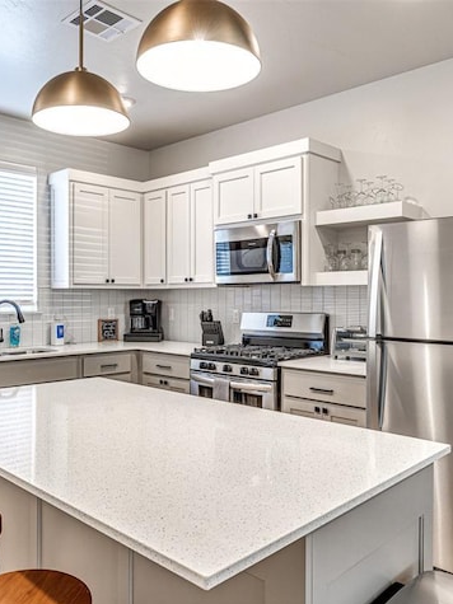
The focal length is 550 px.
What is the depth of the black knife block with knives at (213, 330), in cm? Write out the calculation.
Edges: (210, 309), (213, 346)
Real size ≈ 30.3 cm
Apparent size = √((213 − 210)² + (346 − 309)²) = 37 px
Depth = focal length × real size / apparent size = 550 × 30.3 / 37 = 450.4 cm
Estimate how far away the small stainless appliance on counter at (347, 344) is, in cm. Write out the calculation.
Edges: (350, 326), (350, 360)
Real size ≈ 21.9 cm
Apparent size = 360 − 326 = 34 px
Depth = focal length × real size / apparent size = 550 × 21.9 / 34 = 354.3 cm
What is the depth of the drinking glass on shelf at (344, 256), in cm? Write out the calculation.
Edges: (343, 245), (344, 270)
Real size ≈ 17.6 cm
Apparent size = √((344 − 343)² + (270 − 245)²) = 25 px
Depth = focal length × real size / apparent size = 550 × 17.6 / 25 = 387.2 cm
